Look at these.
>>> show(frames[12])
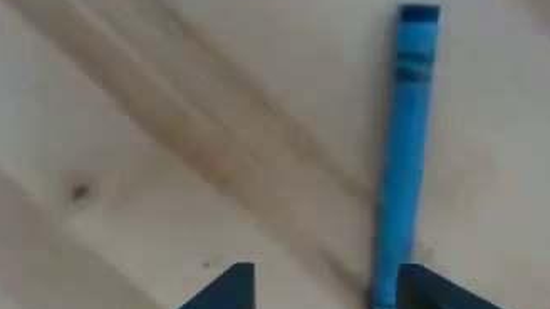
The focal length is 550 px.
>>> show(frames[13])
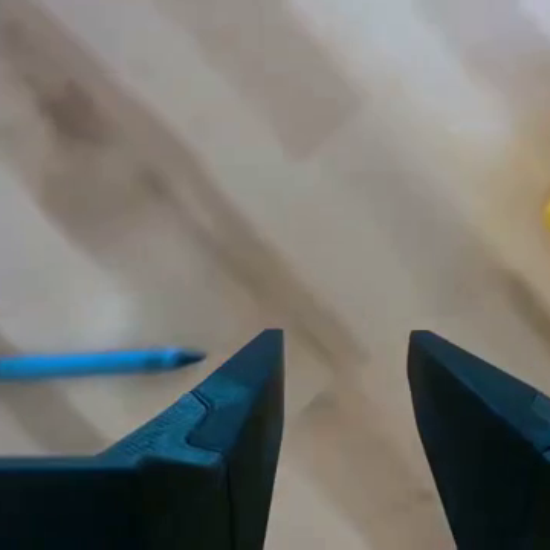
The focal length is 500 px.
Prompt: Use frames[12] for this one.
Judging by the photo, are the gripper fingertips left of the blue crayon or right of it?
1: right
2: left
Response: 2

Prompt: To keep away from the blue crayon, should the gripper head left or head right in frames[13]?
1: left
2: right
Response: 2

